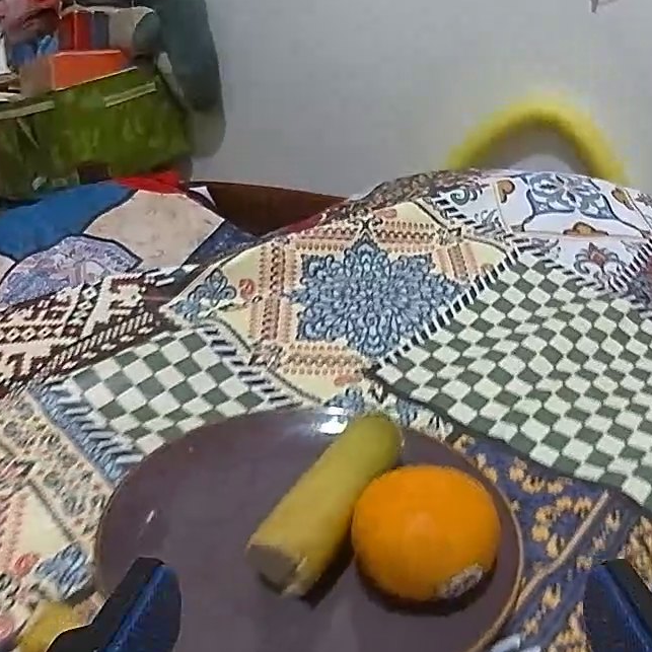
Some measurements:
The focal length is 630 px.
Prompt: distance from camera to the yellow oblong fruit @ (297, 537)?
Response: 9.9 inches

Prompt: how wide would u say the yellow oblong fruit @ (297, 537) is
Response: 1.2 inches

